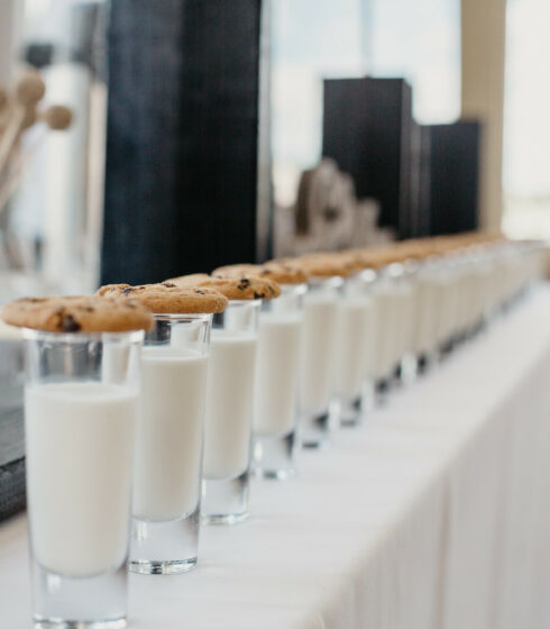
Which is of larger size, the glass of milk at x=80, y=473 or the cookie at x=170, y=298?
(A) the glass of milk
(B) the cookie
-> (A)
To grasp the glass of milk at x=80, y=473, what opening width is needed?
(A) 53 millimeters
(B) 80 millimeters
(C) 36 millimeters
-> (C)
What's the camera's distance to the cookie at x=170, y=298?
(A) 1050 millimeters
(B) 2000 millimeters
(C) 289 millimeters
(D) 551 millimeters
-> (D)
